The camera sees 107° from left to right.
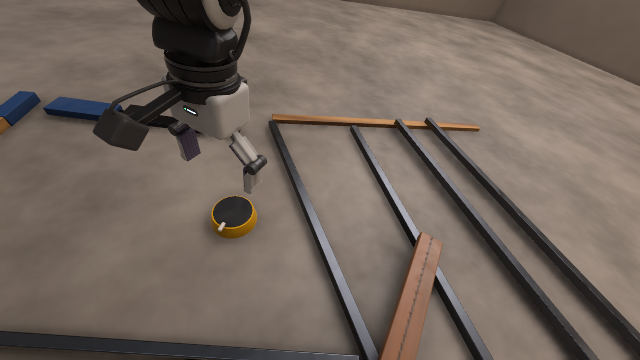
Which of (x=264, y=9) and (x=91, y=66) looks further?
(x=264, y=9)

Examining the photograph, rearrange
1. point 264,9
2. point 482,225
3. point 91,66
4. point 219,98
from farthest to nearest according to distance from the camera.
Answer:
point 264,9 > point 91,66 > point 482,225 > point 219,98

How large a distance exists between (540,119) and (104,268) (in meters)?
1.441

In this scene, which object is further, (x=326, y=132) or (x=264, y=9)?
(x=264, y=9)

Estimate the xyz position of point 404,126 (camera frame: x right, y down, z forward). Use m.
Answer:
(0.249, -0.158, 0.704)

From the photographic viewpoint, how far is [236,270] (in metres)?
0.377

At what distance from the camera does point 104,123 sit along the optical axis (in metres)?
0.185

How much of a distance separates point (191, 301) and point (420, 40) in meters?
1.800

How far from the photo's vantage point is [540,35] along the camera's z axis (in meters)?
2.188

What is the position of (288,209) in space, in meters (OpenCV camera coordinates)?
(-0.062, 0.058, 0.473)

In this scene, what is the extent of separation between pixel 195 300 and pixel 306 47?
109.3 centimetres

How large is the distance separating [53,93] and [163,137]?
31.9 centimetres

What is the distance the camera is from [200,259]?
14.93 inches

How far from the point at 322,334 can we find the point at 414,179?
413 mm

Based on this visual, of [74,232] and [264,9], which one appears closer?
[74,232]

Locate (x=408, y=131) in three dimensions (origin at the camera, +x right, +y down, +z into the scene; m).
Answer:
(0.255, -0.140, 0.690)

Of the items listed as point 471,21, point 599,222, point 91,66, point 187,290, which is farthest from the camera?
point 471,21

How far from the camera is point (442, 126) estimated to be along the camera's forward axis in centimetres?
78.0

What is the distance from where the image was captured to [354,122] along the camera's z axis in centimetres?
70.6

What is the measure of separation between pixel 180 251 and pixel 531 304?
609 millimetres

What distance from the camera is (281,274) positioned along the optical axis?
0.385 meters

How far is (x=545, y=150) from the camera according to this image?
32.22 inches

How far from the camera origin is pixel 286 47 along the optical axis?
105.5 centimetres
